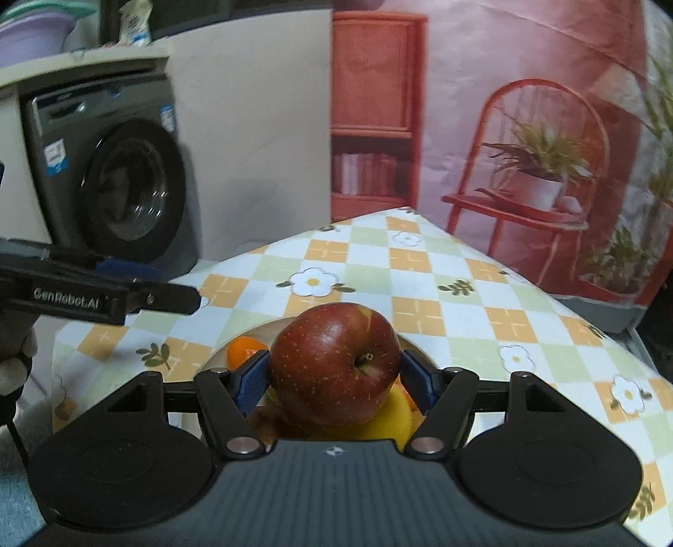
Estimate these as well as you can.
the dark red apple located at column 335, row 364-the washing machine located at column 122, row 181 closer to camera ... The dark red apple.
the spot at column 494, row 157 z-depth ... 62.6 cm.
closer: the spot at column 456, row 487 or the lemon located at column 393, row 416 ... The spot at column 456, row 487.
